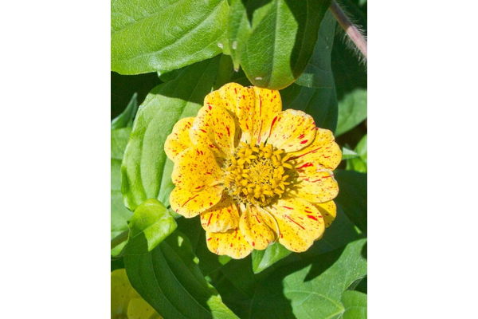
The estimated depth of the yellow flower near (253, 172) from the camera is 32 centimetres.
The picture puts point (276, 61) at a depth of 30 centimetres.
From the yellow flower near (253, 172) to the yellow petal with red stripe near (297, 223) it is 3 centimetres.
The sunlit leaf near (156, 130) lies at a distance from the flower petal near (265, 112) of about 5 centimetres.
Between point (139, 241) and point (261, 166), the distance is 6 centimetres.
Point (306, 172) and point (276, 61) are 5 centimetres apart.
